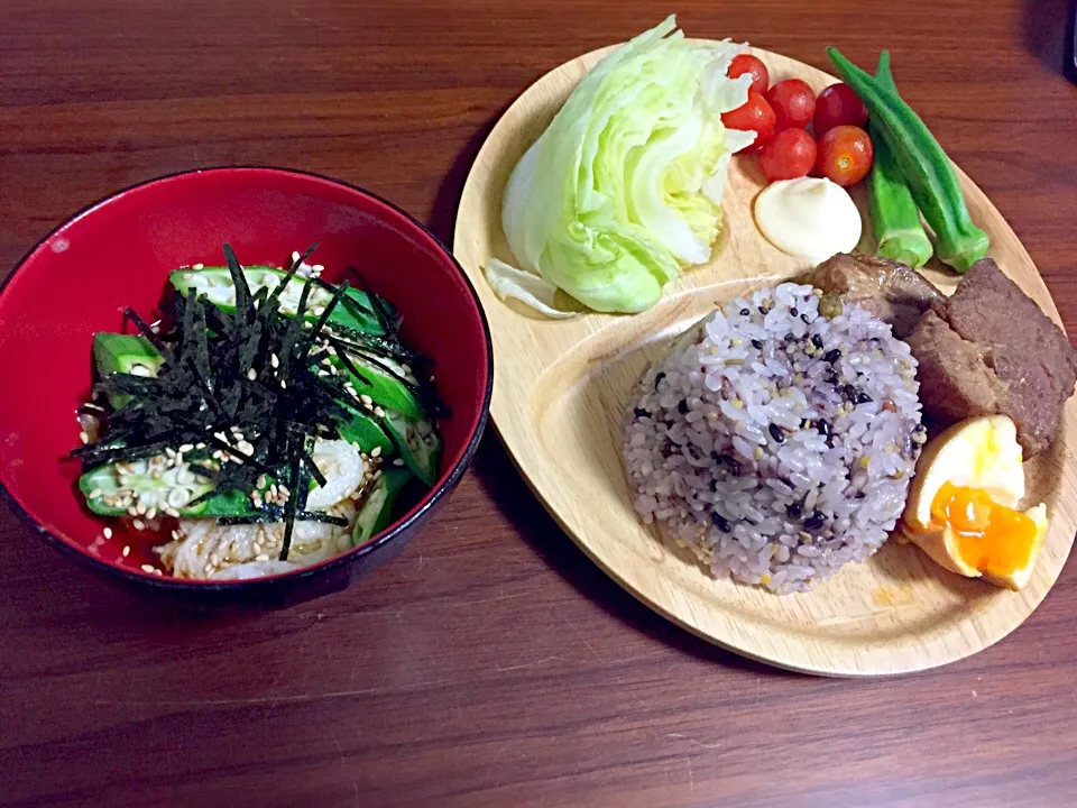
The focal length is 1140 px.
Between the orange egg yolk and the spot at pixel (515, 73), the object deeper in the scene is the spot at pixel (515, 73).
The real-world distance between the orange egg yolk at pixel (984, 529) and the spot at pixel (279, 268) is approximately 23.6 cm.
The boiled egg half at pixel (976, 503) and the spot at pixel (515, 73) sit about 23.5 cm from each other.
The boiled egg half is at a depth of 36.7 cm.
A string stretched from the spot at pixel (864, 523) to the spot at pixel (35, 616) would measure 25.0 cm.
